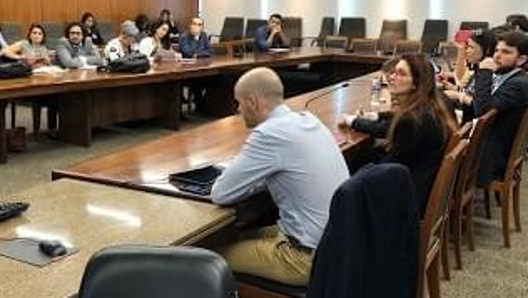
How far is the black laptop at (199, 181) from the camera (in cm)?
283.4
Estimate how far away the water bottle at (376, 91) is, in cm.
533.8
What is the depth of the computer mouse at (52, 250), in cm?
206.1
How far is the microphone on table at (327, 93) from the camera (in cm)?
560.9
